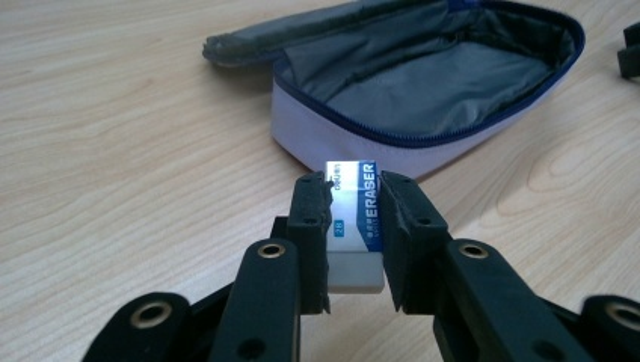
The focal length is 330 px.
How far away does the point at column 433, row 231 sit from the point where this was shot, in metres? 0.074 metres
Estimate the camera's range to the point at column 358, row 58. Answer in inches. 9.6 inches
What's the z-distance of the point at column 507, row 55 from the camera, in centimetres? 26.4 centimetres
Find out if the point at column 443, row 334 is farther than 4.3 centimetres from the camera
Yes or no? yes
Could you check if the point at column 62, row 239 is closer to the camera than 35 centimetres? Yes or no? yes
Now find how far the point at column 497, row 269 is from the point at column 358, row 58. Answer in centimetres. 21.0 centimetres
